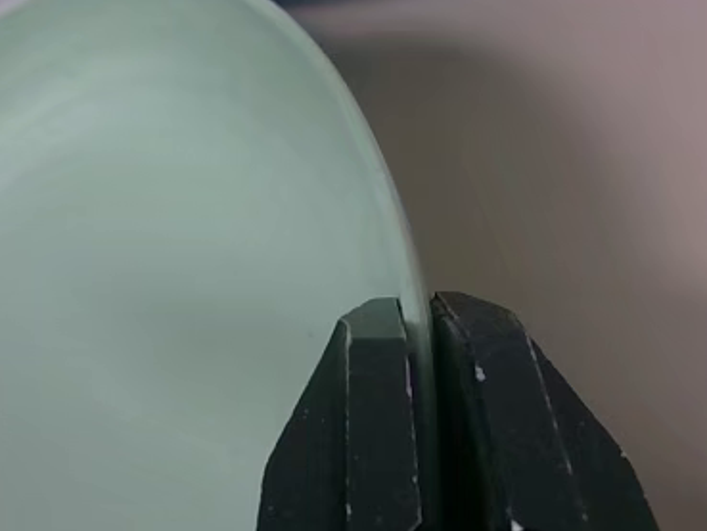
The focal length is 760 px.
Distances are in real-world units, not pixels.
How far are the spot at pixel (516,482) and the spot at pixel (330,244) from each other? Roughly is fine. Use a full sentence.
The distance of the spot at pixel (516,482) from the spot at pixel (330,244) is about 63 millimeters.
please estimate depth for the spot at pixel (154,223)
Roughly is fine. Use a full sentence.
Along the camera's viewing axis, the spot at pixel (154,223) is 151 millimeters out.
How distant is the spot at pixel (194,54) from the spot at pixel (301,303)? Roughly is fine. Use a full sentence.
In the real scene, the spot at pixel (301,303) and the spot at pixel (194,54) are separated by 58 millimeters, point to point.
